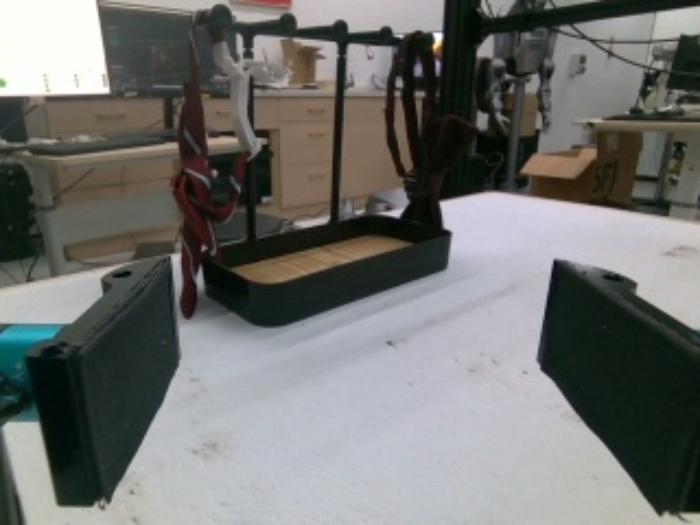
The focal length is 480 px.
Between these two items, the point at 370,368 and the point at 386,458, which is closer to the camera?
the point at 386,458

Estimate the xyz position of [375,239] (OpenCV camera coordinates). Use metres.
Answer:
(0.023, -0.022, 0.460)

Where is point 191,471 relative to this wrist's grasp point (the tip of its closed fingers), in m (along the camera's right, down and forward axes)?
(-0.064, 0.076, 0.072)

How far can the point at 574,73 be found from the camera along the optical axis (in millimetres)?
3796

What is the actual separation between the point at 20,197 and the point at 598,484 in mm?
2723

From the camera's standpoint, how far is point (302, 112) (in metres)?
2.916

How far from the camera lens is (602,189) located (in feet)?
7.585

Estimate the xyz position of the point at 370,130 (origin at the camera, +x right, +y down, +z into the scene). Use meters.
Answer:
(0.134, -0.891, 3.219)

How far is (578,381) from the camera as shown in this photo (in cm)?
9.3

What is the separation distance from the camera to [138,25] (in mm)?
1670

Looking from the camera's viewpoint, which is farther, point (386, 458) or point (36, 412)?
point (386, 458)

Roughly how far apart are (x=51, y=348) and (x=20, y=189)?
2717mm

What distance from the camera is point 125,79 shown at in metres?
1.688

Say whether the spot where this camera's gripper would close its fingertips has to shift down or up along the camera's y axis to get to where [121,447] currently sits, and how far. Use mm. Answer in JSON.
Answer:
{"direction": "down", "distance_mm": 23}

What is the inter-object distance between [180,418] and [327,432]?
69 mm

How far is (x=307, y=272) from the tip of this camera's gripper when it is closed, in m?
0.270

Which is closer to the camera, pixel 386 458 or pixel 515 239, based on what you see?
pixel 386 458

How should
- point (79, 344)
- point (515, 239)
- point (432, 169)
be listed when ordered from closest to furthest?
1. point (79, 344)
2. point (432, 169)
3. point (515, 239)

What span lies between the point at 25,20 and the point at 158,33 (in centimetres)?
47.3

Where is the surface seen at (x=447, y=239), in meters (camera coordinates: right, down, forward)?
(0.080, -0.019, 0.402)

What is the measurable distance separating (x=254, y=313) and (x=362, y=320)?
7.2cm

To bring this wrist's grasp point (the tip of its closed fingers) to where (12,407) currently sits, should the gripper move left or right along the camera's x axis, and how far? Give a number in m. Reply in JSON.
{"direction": "left", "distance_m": 0.053}

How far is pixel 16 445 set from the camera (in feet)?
0.637

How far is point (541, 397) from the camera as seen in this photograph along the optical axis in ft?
0.795

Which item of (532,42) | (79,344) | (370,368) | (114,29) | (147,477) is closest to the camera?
(79,344)

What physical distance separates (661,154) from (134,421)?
4.043m

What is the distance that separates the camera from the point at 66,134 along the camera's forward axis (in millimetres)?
2149
